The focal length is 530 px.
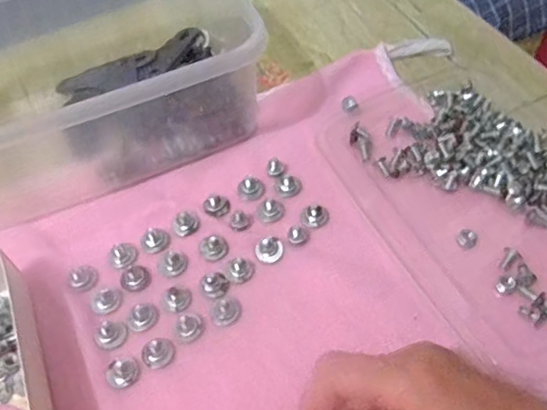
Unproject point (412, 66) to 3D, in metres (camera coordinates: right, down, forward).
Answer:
(0.117, -0.116, 0.447)

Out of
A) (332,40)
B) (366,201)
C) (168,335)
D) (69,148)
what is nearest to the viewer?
(168,335)

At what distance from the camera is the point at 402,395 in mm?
220

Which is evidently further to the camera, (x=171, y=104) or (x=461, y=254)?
(x=171, y=104)

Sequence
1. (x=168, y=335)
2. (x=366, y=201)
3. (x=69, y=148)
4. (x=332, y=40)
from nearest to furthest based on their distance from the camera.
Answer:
(x=168, y=335) < (x=366, y=201) < (x=69, y=148) < (x=332, y=40)

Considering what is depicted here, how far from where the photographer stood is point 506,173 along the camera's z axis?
355 mm

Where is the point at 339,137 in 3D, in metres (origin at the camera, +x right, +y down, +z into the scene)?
(0.049, -0.050, 0.394)

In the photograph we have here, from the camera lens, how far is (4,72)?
1.607 ft

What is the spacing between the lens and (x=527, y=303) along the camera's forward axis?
1.005 ft

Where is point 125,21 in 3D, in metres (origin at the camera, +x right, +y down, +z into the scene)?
(-0.140, -0.174, 0.512)

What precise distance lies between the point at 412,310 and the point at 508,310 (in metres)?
0.054

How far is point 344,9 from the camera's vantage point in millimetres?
502

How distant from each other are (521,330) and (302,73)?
26.4 centimetres

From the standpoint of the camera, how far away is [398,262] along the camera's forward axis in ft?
1.086

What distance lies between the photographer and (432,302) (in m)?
0.314

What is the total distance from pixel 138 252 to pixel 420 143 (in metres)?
0.210

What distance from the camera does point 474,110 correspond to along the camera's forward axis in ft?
1.293

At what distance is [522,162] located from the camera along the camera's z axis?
0.365 meters

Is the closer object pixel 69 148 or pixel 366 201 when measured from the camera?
pixel 366 201

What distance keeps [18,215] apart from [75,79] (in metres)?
0.140

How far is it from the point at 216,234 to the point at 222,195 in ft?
0.107

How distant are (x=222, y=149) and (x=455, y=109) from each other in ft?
0.582
